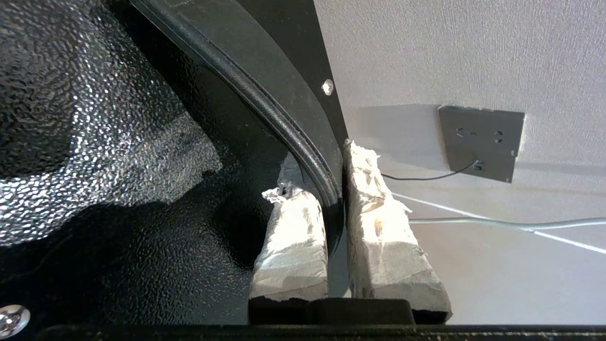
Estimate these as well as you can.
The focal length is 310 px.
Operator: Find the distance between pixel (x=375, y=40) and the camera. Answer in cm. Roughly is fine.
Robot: 31
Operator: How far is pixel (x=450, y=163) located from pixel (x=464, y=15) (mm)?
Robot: 242
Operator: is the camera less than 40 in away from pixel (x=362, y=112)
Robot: yes
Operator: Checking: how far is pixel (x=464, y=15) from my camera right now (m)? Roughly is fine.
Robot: 0.25
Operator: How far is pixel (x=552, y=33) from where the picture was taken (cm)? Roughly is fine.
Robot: 23
